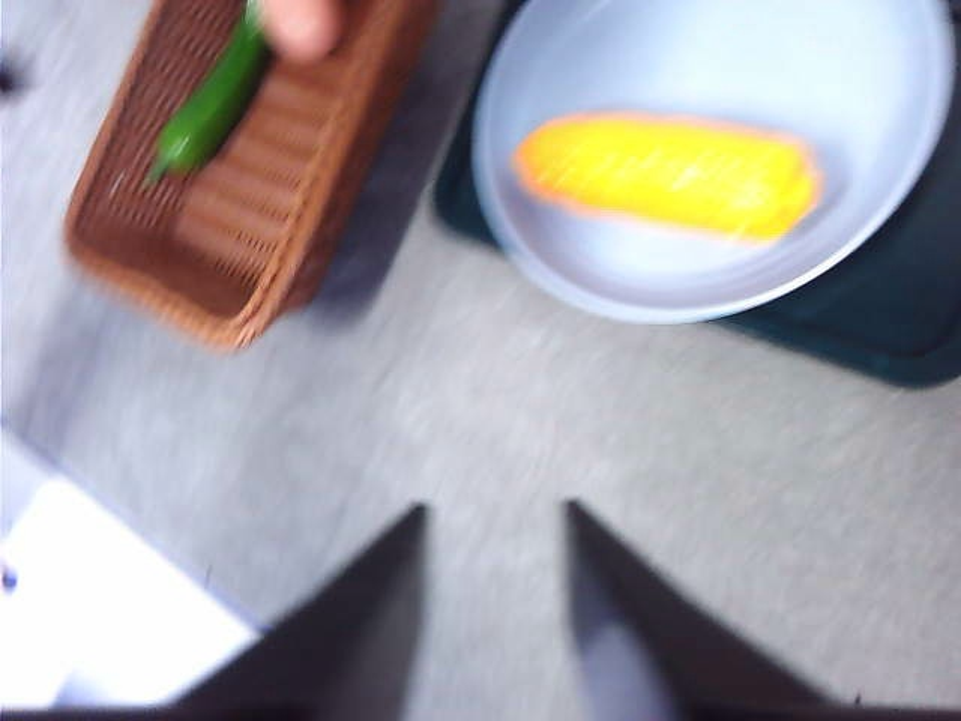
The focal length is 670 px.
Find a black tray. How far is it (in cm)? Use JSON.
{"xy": [882, 314], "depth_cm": 27.6}
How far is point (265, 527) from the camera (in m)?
0.399
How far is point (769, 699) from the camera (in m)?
0.065
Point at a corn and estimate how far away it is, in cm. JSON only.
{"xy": [745, 184], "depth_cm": 26.2}
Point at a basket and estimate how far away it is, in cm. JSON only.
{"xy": [225, 247], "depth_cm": 43.9}
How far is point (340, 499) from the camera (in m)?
0.379
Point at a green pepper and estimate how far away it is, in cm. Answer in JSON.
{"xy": [195, 134], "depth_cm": 42.8}
